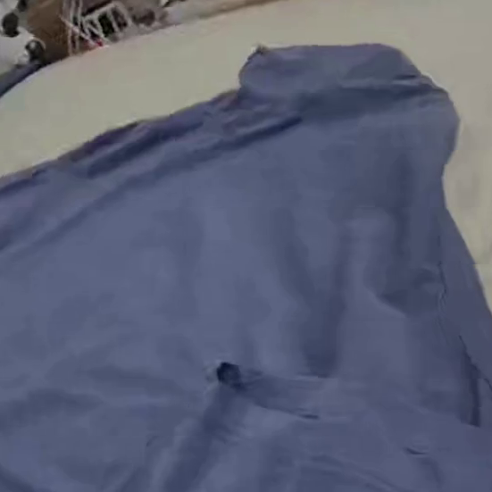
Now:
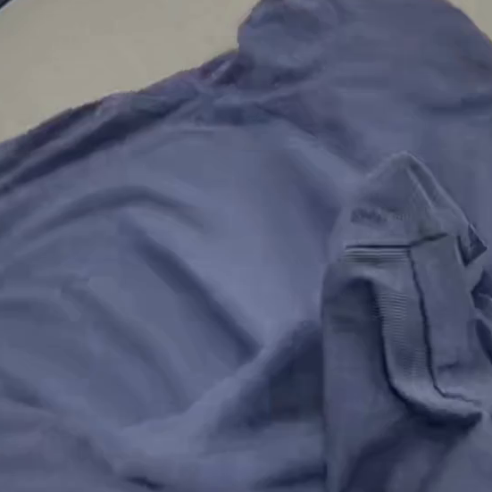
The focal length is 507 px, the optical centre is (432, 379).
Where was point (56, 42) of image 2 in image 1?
[79, 97]
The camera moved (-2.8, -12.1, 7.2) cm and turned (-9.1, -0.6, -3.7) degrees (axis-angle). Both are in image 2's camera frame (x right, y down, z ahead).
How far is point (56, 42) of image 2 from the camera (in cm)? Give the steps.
Same point in image 1: (79, 97)
Lens distortion: too large to triangulate
Estimated depth ≈ 40.7 cm
